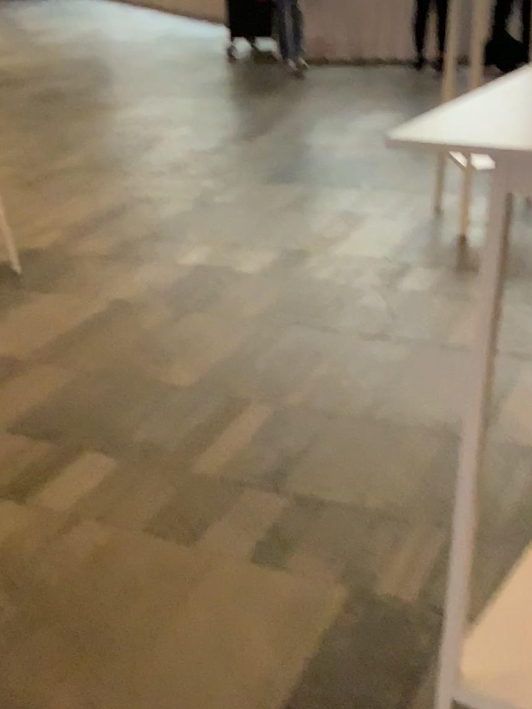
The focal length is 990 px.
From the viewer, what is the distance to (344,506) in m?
2.58

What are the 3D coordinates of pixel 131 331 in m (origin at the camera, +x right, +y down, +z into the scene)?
(-0.51, -0.09, 3.74)

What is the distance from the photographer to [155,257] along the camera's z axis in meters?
4.50

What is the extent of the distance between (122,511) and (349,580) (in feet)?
2.20

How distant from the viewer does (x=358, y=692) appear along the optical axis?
1.99 metres

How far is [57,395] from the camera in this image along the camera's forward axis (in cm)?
328

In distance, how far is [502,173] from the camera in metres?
1.24

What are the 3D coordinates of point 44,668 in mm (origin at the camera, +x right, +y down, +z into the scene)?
(-475, 673, 2097)

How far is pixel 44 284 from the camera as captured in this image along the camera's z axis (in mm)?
4242

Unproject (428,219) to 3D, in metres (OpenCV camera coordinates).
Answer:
(0.78, -0.65, 4.75)

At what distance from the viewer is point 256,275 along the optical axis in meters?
4.21

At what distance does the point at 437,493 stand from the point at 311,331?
115cm

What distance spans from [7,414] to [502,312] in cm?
180

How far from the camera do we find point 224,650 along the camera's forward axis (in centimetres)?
212

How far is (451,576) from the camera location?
225 centimetres
